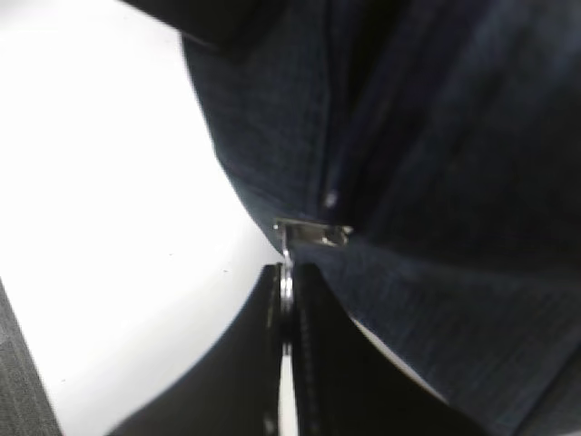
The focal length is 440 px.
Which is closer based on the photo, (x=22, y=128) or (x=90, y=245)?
(x=90, y=245)

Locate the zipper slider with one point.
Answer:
[313,232]

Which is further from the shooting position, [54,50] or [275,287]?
[54,50]

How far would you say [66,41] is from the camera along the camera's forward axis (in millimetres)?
313

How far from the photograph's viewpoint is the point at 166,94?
26.6cm

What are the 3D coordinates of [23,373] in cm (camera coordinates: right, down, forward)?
(-11.6, 7.4, 19.3)

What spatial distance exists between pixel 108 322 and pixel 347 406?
16.6 centimetres

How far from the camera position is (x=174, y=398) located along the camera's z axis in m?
0.064

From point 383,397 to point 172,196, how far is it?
0.183 m

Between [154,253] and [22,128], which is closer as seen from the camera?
[154,253]

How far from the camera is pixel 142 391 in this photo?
0.595 feet

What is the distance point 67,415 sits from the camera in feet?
0.594

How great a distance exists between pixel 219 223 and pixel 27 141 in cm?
14.3

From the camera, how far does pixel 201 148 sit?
0.786 ft

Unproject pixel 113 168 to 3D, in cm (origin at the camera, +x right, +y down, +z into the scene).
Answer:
(-9.8, -1.8, 24.5)

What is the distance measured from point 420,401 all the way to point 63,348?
0.182 m

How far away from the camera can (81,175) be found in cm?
24.7

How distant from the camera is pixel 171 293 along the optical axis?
0.659 ft
